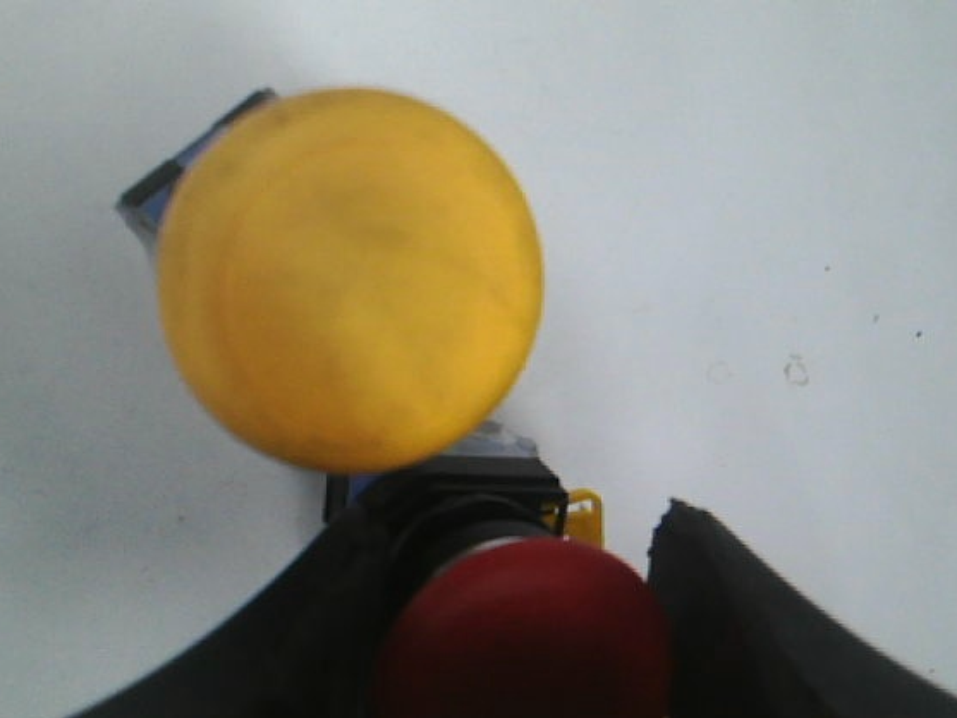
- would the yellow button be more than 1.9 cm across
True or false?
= True
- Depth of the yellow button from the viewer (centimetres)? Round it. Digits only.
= 8
